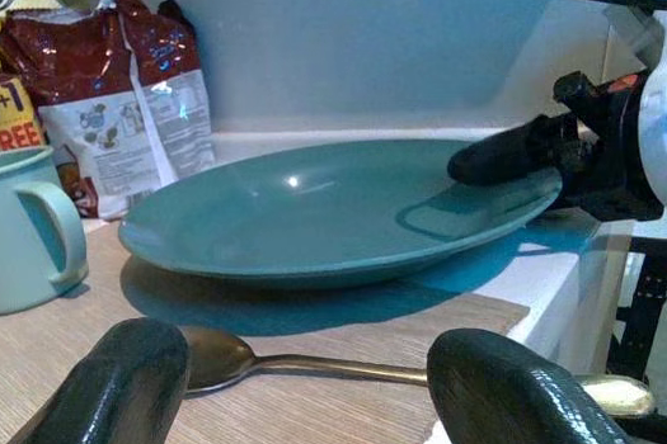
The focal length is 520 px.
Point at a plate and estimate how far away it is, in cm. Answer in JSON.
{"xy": [352, 212], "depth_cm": 32.0}
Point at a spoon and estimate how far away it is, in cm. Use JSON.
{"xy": [222, 358], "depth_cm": 20.2}
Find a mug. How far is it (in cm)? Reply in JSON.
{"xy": [4, 228], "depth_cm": 27.2}
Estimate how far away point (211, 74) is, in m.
0.496
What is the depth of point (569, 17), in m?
0.296
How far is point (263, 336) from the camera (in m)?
0.221
